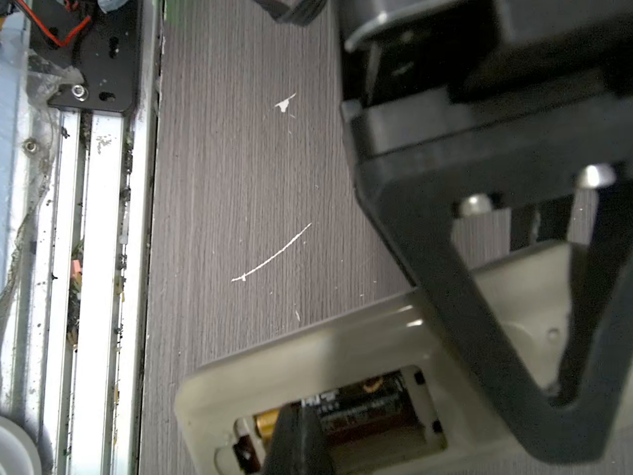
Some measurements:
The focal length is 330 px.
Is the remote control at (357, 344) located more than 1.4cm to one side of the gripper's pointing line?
yes

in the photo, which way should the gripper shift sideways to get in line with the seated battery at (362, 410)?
right

